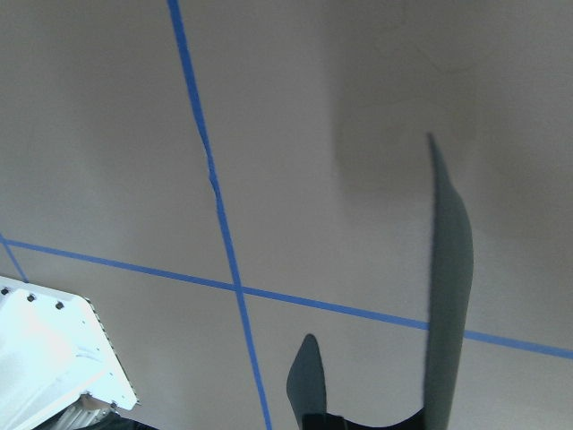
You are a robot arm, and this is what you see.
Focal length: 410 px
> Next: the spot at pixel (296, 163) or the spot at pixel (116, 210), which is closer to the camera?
spot at pixel (296, 163)
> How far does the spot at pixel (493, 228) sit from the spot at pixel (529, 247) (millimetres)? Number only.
31
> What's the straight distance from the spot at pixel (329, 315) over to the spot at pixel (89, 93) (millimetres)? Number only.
329
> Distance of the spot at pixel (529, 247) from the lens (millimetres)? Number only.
322
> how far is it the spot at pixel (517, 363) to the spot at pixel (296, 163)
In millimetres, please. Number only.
279
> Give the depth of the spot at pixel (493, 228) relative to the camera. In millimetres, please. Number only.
324
